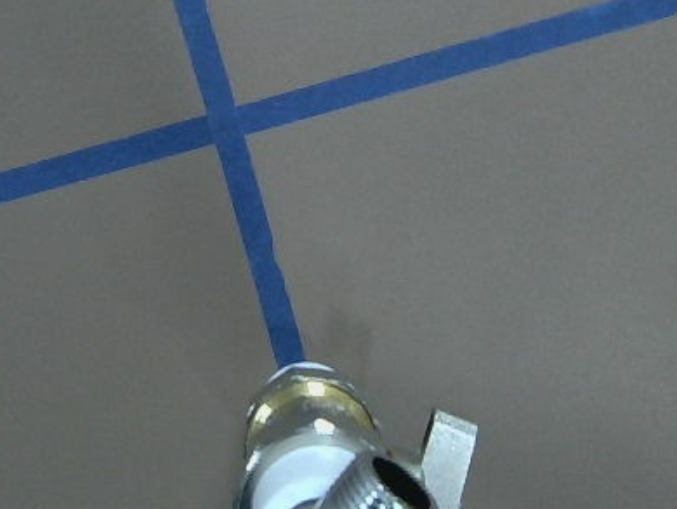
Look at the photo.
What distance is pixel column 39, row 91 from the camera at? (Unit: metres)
0.256 metres
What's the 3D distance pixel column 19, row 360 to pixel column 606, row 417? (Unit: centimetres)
20.0 centimetres
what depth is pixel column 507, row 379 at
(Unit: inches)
11.1 inches
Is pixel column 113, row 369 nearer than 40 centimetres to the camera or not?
yes
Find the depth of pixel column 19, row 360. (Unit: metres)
0.269 metres
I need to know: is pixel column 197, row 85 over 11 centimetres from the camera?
yes
